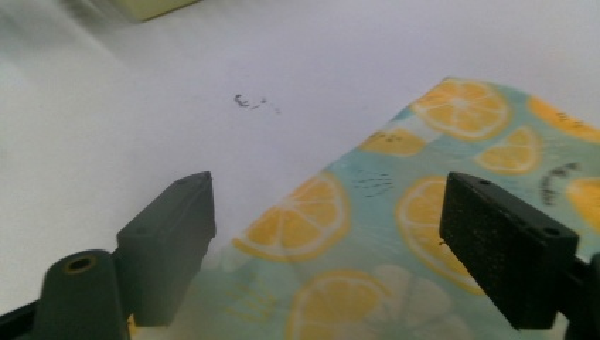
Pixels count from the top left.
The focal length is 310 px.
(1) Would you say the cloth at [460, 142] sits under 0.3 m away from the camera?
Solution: yes
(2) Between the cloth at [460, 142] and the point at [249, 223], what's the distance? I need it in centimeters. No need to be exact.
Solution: 10 cm
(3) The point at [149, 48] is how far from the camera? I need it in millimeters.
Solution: 210 mm
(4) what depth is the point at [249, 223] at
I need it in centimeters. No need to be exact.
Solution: 13 cm
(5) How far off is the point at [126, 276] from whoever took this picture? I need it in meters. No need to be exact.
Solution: 0.06 m
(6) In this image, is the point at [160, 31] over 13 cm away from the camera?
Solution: yes
